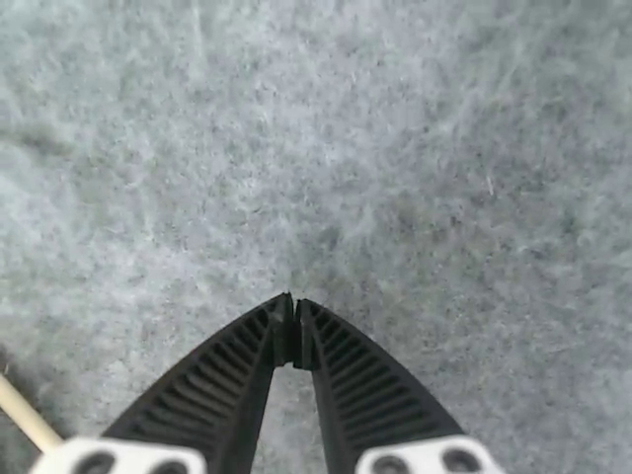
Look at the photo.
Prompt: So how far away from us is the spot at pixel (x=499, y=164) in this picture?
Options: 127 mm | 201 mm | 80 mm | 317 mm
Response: 127 mm

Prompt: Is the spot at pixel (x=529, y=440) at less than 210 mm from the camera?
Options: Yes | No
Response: Yes

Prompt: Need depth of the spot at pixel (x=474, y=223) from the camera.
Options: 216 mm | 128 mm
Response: 128 mm

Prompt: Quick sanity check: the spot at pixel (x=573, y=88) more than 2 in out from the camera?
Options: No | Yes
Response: Yes

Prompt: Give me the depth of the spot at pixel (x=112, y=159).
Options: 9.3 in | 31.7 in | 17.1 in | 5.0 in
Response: 5.0 in

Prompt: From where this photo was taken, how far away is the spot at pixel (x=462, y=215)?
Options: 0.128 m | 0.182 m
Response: 0.128 m

